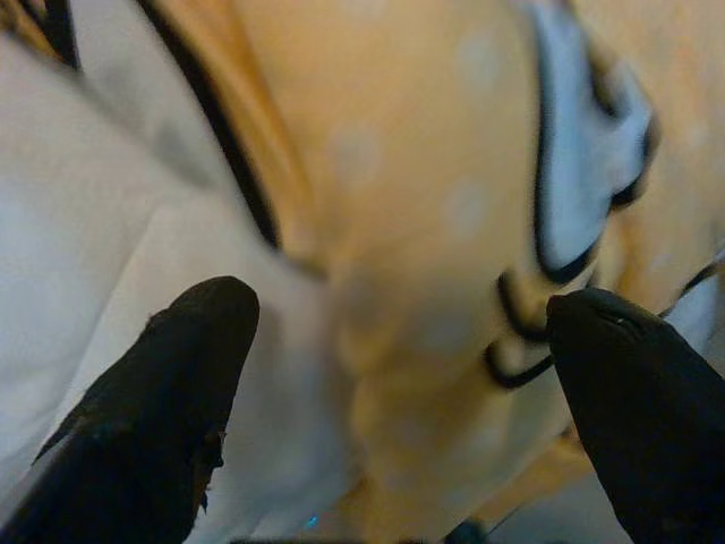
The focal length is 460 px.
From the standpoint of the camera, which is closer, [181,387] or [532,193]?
[181,387]

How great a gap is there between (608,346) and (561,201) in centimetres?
4.0

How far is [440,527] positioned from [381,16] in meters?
0.147

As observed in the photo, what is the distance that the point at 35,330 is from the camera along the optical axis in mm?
128

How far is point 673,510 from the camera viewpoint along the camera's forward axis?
0.063 meters

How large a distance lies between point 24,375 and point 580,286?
0.492ft

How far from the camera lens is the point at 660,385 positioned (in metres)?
0.066

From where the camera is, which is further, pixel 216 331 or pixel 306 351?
pixel 306 351

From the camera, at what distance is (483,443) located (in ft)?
0.421

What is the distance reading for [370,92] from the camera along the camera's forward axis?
8.3cm

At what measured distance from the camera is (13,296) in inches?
4.98

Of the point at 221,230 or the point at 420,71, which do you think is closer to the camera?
the point at 420,71

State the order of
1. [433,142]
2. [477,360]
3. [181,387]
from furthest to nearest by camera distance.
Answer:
1. [477,360]
2. [433,142]
3. [181,387]

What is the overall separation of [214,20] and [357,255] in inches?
2.05

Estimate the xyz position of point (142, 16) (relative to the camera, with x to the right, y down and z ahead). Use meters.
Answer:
(-0.045, -0.051, 0.092)

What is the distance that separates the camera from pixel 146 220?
0.139m

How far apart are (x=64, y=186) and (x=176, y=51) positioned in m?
0.067

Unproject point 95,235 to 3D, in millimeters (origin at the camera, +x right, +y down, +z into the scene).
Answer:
(-79, -11, 135)

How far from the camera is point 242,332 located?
0.094 m

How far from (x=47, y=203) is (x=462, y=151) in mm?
119

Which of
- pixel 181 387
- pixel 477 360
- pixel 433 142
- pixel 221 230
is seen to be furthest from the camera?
pixel 221 230

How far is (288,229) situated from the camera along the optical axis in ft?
0.348

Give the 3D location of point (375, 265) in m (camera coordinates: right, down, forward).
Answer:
(0.002, -0.001, 0.095)
